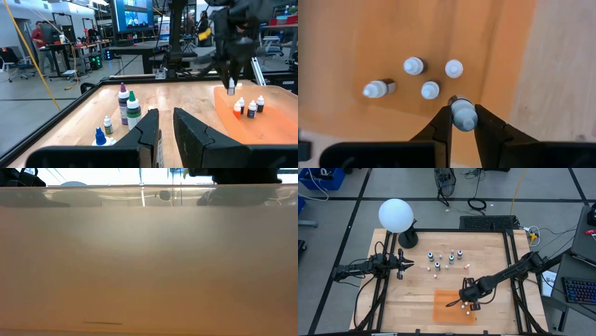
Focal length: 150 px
Of point (x=384, y=23) and the mat at (x=429, y=89), the one nearer the lens is the mat at (x=429, y=89).
The distance between the camera and point (x=335, y=38) comes out to 0.175 m.
In this image, the depth of point (x=483, y=83) is roughly 0.174 m.
The mat at (x=429, y=89) and point (x=514, y=93) are 0.097 m apart.
The camera sees point (x=411, y=122) at a depth of 0.181 m.
The actual distance between point (x=384, y=23) and point (x=483, y=83) is close to 0.133 m.
The Euclidean distance from point (x=413, y=122) to point (x=335, y=38) measures 0.135 m.
